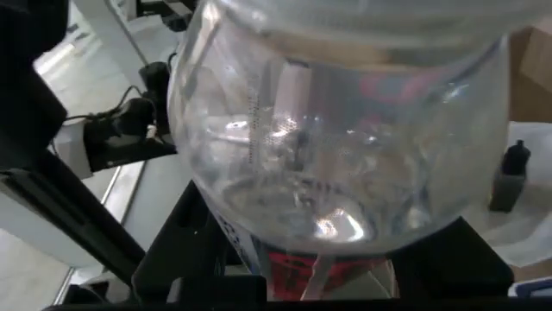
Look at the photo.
distance from camera to the surface at [519, 131] - 18.4 in
the surface at [534, 236] range from camera - 17.0 in
the surface at [513, 152] observed depth - 17.8 in
depth reading for the surface at [536, 269] - 16.5 in
